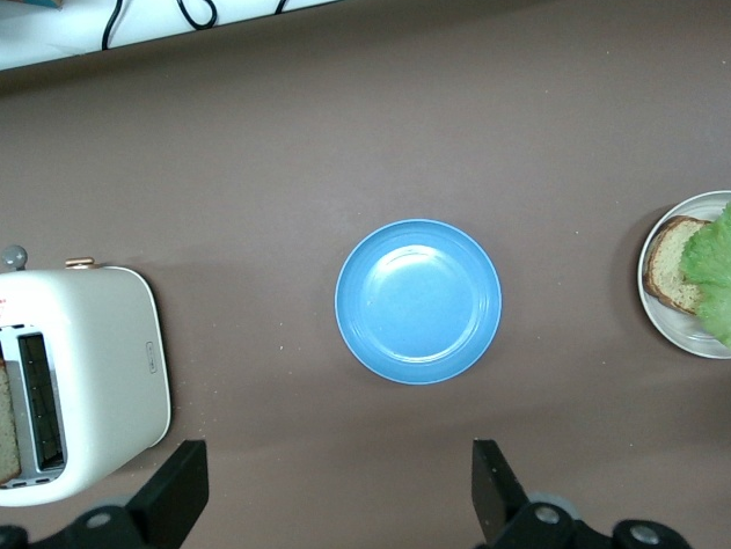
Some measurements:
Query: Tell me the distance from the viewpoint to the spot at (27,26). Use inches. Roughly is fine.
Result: Approximately 22 in.
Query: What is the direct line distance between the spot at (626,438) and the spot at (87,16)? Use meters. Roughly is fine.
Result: About 0.86 m apart.
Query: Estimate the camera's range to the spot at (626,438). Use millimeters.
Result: Depth: 550 mm.
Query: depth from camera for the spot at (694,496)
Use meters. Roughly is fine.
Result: Maybe 0.55 m.
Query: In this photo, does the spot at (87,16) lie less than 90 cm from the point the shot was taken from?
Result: Yep
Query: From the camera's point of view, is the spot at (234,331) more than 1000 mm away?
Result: Nope
